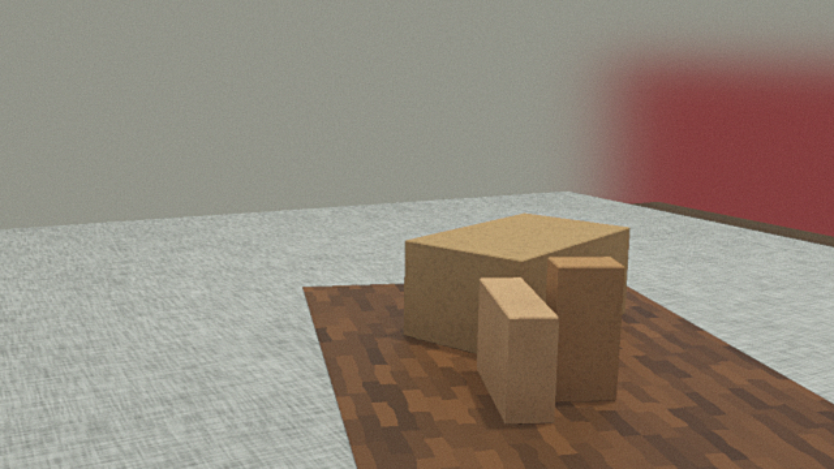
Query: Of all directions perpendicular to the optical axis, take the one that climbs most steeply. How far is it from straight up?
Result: 11 deg
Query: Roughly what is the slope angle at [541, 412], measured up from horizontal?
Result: 90 deg
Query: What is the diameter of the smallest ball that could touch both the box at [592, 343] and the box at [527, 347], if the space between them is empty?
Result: 0.6 centimeters
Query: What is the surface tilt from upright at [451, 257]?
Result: 0 deg
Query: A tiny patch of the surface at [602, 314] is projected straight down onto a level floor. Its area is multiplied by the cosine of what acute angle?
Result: 90 deg
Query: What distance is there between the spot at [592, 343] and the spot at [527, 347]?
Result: 5.3 centimeters
